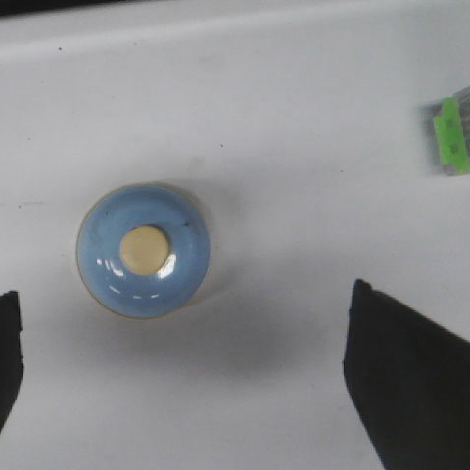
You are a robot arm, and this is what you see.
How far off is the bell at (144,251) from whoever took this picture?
0.198 meters.
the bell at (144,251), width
0.058 meters.
